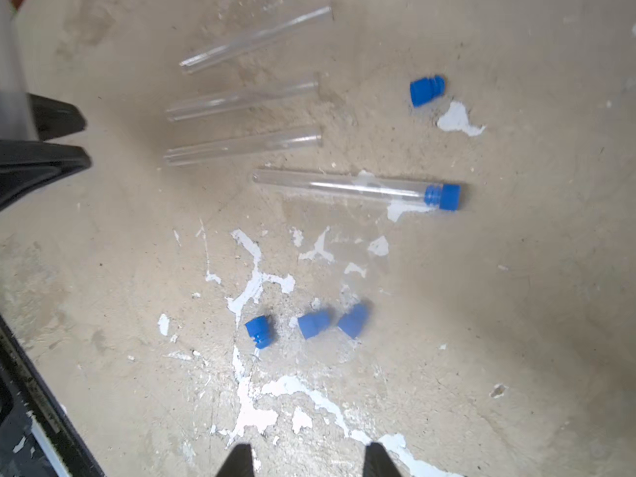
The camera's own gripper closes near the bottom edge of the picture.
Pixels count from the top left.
The sideways correction needed to align the end effector with the blue stopper at <446, 198> is 89 mm to the right.
To be aimed dead at the blue stopper at <446, 198>, I should move in my camera view up.
The remaining forward travel before the fingers are even with the blue stopper at <446, 198> is 149 mm.
